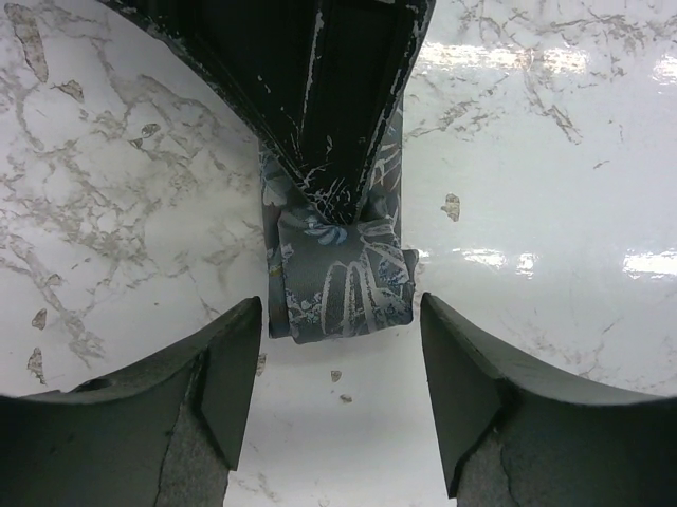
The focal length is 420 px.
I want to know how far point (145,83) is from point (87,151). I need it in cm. 3.4 centimeters.
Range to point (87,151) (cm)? 15.6 centimeters.
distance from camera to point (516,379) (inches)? 3.1 inches.
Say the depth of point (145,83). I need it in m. 0.152 meters.
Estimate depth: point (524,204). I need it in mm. 168 millimeters.
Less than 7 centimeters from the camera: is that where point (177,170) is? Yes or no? No.
